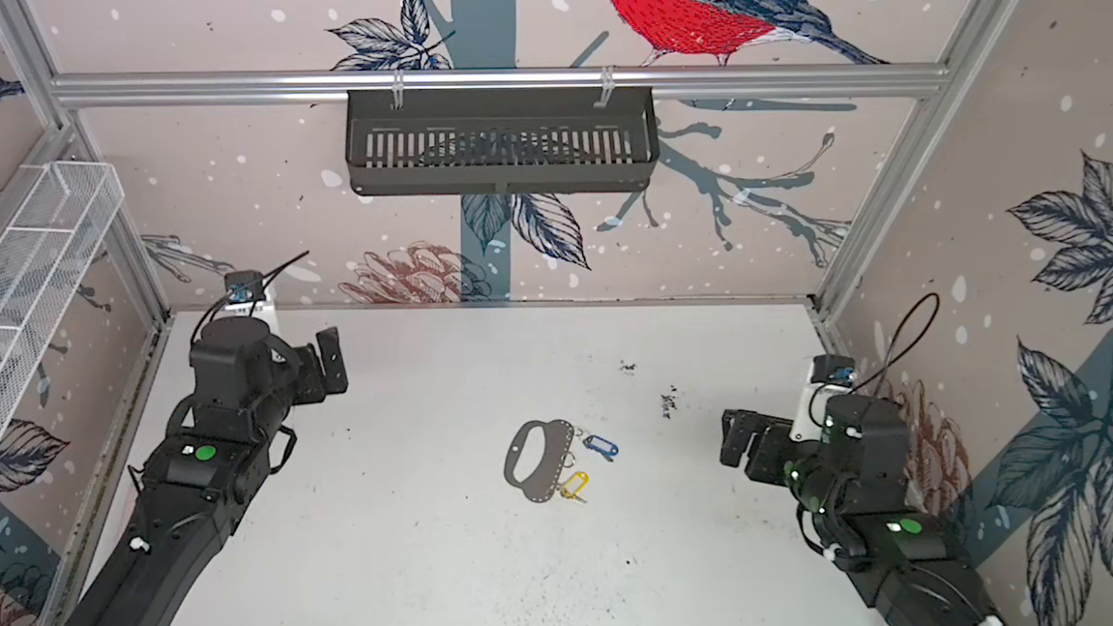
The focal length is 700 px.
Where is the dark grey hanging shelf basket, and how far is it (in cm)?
(396, 144), 97.3 cm
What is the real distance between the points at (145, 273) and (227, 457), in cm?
79.4
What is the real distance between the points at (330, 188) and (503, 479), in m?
0.535
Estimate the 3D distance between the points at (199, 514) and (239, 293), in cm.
22.8
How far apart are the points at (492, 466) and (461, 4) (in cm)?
63.5
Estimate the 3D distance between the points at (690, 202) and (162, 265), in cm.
90.6
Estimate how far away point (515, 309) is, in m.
1.287
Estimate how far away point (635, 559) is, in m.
0.936
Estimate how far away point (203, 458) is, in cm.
56.6
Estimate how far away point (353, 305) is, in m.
1.290
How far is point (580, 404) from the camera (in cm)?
111.7
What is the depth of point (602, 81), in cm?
94.2
